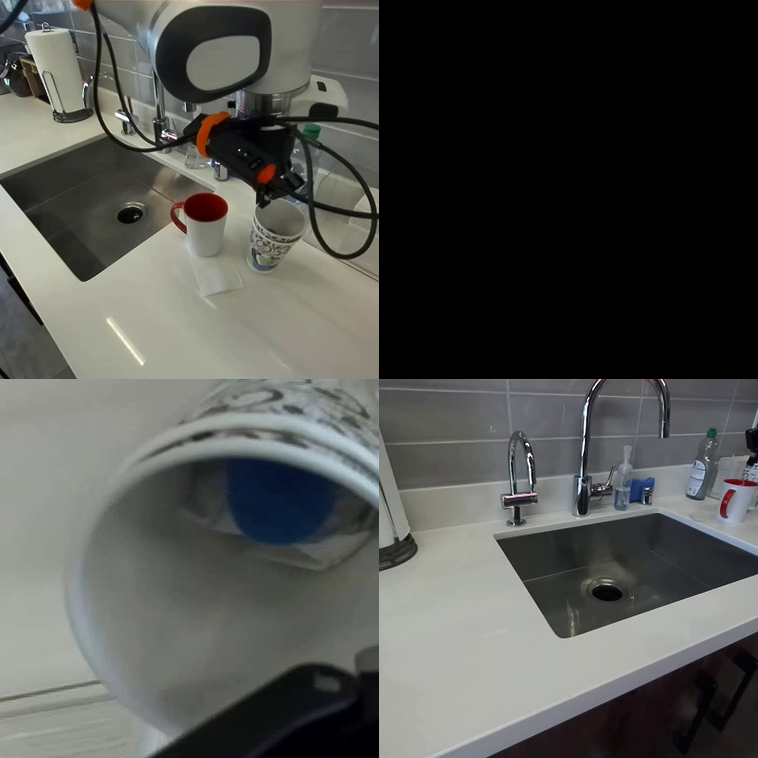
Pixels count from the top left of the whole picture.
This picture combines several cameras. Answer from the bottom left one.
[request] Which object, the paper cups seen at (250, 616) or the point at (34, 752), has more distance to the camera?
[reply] That's the point at (34, 752).
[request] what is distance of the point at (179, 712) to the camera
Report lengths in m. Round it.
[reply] I'd say 0.20 meters.
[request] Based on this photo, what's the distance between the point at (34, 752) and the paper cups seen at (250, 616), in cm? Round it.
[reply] The distance is about 16 centimeters.
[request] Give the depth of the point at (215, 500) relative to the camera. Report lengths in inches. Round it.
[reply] That's 9 inches.
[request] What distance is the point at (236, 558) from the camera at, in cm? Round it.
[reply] Approximately 25 centimeters.
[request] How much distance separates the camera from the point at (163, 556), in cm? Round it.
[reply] About 23 centimeters from the camera.
